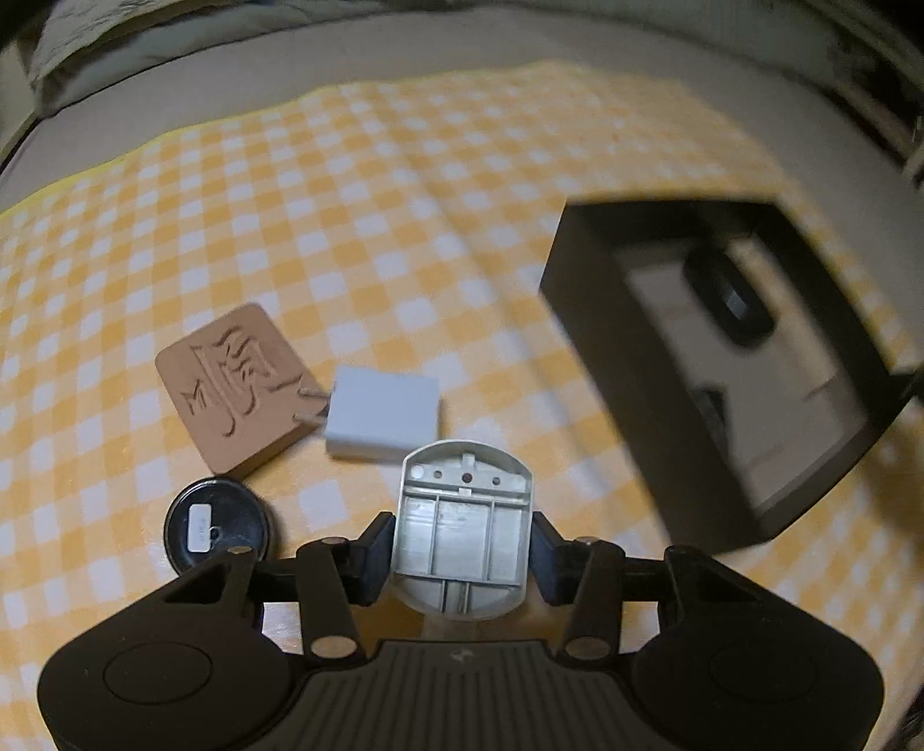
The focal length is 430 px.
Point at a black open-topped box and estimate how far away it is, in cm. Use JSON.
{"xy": [611, 370], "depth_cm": 20.3}
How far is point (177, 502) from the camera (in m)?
0.152
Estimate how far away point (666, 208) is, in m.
0.212
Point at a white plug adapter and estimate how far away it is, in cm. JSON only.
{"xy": [380, 413], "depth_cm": 17.8}
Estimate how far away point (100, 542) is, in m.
0.148
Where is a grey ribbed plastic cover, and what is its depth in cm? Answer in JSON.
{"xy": [462, 529], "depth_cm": 13.8}
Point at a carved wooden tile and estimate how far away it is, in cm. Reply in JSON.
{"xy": [237, 383], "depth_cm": 18.0}
